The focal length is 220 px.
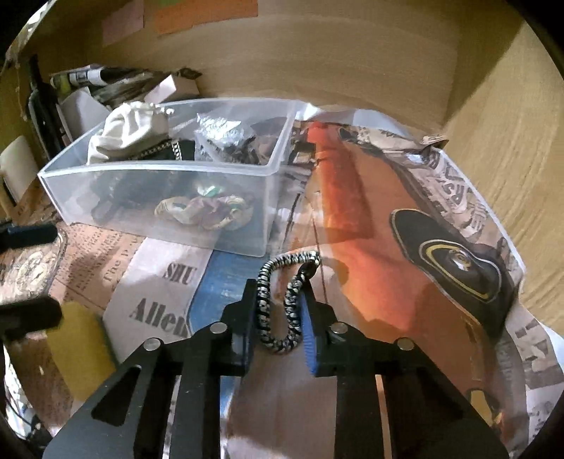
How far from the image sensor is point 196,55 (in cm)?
26.6

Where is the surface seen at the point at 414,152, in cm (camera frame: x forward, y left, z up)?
(29.5, -23.2, 13.8)

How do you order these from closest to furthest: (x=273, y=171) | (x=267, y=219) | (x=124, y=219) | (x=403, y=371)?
(x=403, y=371) → (x=273, y=171) → (x=267, y=219) → (x=124, y=219)

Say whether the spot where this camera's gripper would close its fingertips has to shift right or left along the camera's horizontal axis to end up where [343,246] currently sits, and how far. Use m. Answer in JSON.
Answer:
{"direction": "right", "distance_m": 0.050}

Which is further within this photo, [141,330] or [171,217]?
[171,217]

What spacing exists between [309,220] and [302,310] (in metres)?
0.10

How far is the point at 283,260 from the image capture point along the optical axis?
14.3 centimetres

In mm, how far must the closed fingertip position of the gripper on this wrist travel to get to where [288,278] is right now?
15

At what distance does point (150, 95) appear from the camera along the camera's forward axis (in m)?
0.27

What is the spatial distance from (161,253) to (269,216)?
0.09 meters

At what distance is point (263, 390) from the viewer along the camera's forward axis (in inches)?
3.40

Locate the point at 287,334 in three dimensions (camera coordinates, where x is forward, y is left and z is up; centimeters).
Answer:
(11.2, -0.6, -5.5)

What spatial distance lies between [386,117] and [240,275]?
0.32 m

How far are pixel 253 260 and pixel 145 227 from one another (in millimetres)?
93

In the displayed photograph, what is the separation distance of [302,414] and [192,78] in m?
0.45

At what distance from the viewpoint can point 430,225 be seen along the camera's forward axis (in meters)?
0.18

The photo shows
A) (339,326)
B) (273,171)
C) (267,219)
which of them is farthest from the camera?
(267,219)

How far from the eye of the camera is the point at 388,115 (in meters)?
0.28

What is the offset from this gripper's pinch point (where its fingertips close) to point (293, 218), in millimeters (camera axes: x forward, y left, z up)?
(54, -13, 50)

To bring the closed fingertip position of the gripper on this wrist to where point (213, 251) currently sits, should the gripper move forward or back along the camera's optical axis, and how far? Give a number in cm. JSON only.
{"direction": "forward", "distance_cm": 2.7}

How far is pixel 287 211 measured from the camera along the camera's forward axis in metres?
0.19

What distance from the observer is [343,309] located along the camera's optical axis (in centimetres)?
11.9

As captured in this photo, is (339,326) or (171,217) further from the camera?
(171,217)

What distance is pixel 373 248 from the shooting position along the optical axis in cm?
15.8

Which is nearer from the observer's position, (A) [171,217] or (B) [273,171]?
(B) [273,171]

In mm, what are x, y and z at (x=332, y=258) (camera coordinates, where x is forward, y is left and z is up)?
(152, -40, -18)

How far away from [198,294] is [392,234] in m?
0.16
